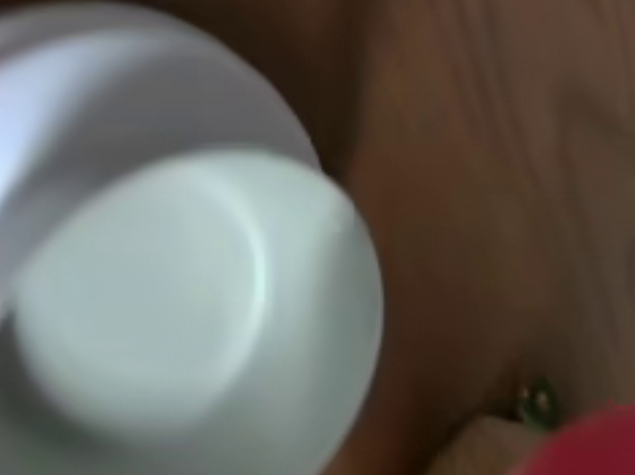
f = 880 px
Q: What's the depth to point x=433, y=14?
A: 14.1 inches
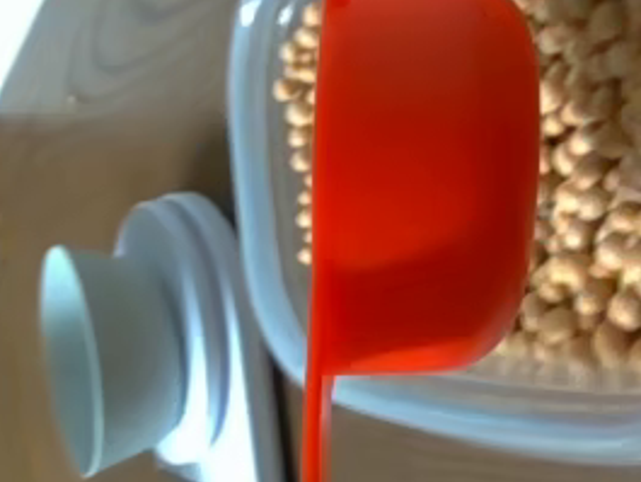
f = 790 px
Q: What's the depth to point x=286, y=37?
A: 8.6 inches
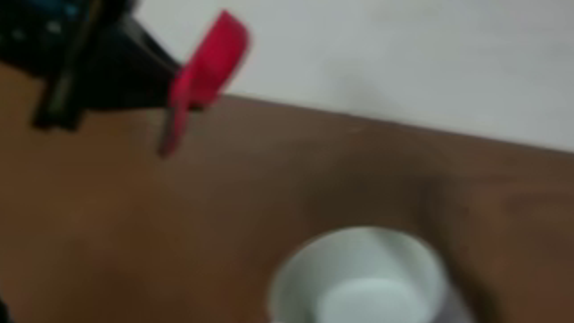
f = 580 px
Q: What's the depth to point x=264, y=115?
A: 32.3 inches
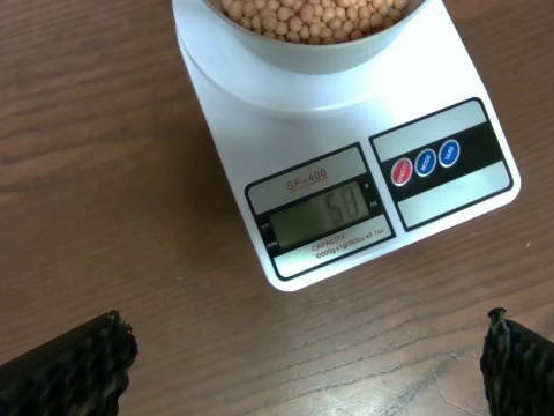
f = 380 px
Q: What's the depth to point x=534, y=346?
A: 2.9 inches
